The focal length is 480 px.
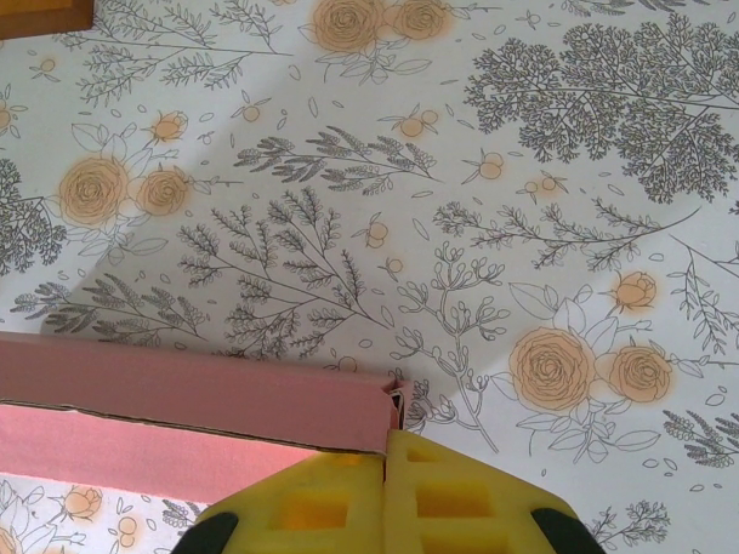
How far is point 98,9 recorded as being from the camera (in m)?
0.288

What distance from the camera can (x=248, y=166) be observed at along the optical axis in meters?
0.259

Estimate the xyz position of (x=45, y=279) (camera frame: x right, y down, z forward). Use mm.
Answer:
(-176, 1, 257)

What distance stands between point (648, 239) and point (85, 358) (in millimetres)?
240

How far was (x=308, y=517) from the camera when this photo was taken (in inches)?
2.86

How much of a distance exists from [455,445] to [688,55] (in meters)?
0.238

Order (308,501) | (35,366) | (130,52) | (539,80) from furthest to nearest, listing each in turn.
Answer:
(130,52) > (539,80) > (35,366) > (308,501)

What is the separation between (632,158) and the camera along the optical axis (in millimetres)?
239

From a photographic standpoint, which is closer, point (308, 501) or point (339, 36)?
point (308, 501)

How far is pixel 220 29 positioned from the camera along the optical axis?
0.910 ft

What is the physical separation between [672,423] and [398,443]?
0.625 ft

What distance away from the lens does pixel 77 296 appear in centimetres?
25.3

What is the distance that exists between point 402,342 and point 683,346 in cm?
13.3

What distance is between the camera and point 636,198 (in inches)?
9.26

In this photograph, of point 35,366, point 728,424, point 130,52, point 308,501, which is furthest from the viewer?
point 130,52

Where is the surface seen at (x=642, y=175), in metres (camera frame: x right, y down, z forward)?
(0.139, -0.052, 0.237)

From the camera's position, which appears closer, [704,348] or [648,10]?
[704,348]

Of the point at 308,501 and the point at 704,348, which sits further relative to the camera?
the point at 704,348

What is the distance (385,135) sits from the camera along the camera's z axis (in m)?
0.255

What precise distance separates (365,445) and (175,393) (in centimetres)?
4.2

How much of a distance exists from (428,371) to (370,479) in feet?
0.525

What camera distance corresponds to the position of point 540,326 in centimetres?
22.8

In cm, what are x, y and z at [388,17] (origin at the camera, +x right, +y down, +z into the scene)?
(1.1, -14.8, 26.8)
